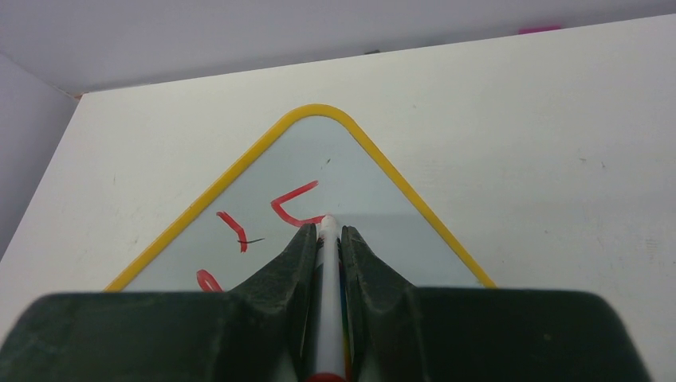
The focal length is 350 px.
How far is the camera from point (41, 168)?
0.657m

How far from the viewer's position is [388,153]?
399 mm

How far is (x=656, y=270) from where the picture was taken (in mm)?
274

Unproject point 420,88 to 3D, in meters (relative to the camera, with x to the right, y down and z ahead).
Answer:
(0.104, -0.124, 0.419)

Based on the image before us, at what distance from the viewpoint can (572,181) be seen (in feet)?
1.053

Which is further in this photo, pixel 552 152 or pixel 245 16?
pixel 245 16

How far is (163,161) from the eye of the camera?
524 mm

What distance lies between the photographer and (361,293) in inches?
2.97

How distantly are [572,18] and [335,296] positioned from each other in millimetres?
445

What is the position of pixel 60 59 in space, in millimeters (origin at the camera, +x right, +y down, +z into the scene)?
(-476, -227, 591)

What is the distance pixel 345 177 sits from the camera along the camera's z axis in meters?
0.176

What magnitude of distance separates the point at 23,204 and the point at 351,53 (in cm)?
65.5

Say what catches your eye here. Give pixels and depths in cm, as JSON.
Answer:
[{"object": "board", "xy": [375, 191], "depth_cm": 18.1}, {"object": "white marker", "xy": [328, 271], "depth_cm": 10.6}]

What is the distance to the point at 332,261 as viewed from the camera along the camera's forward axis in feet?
0.373

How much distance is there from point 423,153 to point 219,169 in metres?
0.274

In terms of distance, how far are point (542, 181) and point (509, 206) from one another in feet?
0.131

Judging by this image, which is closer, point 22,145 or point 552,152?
point 552,152

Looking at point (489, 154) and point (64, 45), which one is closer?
point (489, 154)
